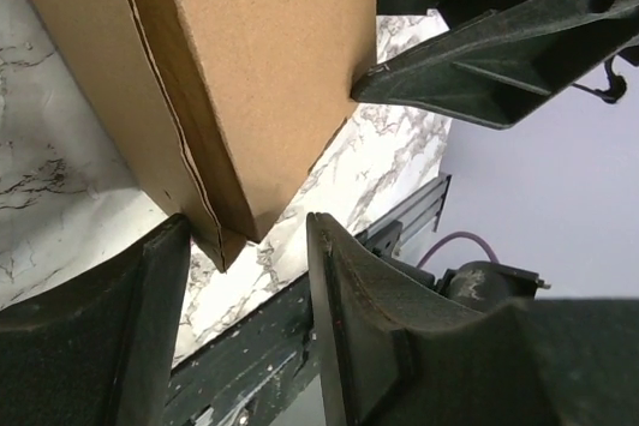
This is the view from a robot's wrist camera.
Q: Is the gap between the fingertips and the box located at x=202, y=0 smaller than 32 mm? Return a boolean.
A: false
